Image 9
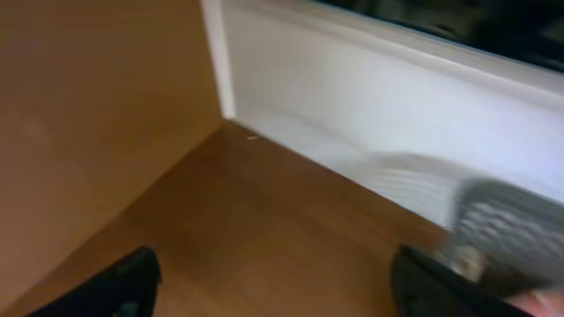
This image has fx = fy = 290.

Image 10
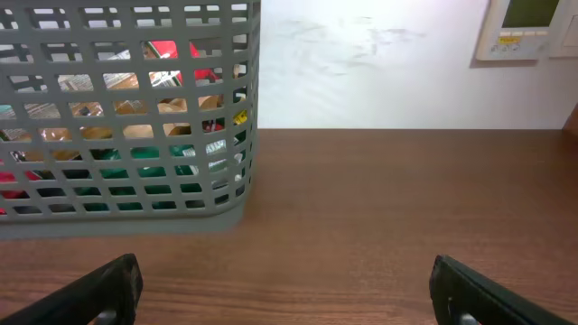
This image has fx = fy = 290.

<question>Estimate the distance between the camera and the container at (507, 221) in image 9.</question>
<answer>approximately 438 millimeters</answer>
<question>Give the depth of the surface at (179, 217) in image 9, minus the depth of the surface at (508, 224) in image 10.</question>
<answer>324 millimeters</answer>
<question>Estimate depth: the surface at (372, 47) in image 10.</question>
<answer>approximately 536 millimeters</answer>
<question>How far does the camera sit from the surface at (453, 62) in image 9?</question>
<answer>approximately 442 millimeters</answer>
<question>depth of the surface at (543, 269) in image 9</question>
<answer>approximately 460 millimeters</answer>
